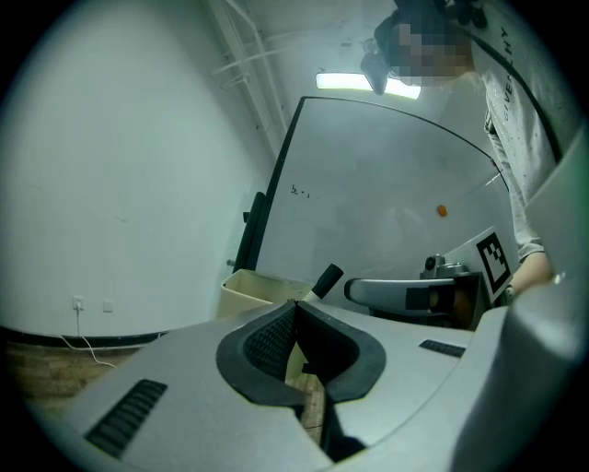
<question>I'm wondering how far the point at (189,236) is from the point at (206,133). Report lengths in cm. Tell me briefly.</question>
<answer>Straight-line distance, the point at (206,133) to the point at (189,236): 121.8cm.</answer>
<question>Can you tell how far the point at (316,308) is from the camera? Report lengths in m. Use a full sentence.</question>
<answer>In camera coordinates, the point at (316,308) has a depth of 0.094m.</answer>
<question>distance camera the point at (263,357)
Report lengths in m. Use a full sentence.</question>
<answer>The distance between the lens and the point at (263,357) is 0.065m.</answer>
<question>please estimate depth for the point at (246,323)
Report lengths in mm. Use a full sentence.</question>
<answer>In camera coordinates, the point at (246,323) has a depth of 73mm.</answer>
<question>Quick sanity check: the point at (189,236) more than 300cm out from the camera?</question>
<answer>No</answer>
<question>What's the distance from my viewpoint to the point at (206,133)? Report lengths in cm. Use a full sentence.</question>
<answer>The depth of the point at (206,133) is 124.9cm.</answer>
